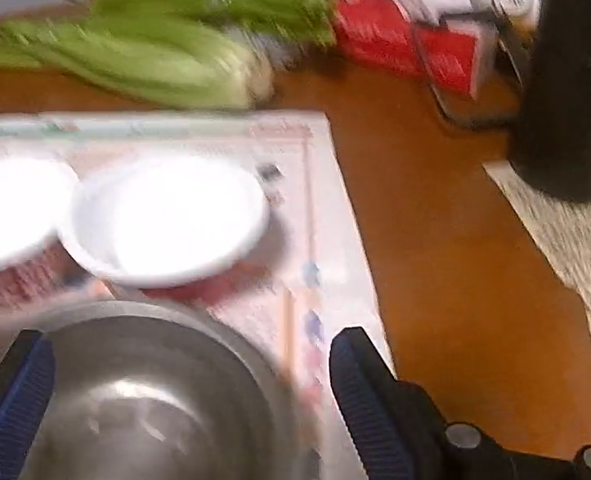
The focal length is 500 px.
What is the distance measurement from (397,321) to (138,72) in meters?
0.312

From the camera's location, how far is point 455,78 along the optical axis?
45.0 centimetres

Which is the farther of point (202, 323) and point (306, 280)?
point (306, 280)

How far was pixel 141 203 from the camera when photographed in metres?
0.289

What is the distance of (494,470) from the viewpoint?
73 mm

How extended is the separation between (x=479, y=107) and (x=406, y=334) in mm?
280

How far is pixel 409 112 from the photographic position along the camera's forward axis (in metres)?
0.440

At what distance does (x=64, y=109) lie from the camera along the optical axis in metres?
0.433

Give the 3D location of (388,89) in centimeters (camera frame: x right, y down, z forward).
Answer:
(9.5, -14.4, 47.0)

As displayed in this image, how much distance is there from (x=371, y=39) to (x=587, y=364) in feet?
1.178

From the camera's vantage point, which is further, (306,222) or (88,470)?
(306,222)

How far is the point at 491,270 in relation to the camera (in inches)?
11.96

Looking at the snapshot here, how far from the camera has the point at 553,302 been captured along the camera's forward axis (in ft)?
0.935

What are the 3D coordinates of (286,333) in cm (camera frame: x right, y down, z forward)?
(-0.4, 4.9, 26.3)

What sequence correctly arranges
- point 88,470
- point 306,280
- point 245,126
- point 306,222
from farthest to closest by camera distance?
point 245,126, point 306,222, point 306,280, point 88,470

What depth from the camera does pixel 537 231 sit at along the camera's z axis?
33.1cm

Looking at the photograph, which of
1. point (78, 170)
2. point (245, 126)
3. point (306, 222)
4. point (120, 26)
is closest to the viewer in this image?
point (306, 222)

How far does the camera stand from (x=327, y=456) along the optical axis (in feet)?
0.702

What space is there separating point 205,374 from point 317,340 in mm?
67

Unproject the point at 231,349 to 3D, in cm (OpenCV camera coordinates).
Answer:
(-2.6, 4.7, 20.8)

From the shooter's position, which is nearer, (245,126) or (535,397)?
(535,397)

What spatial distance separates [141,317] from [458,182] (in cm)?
25.6

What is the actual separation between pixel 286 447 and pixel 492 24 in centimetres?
41.7
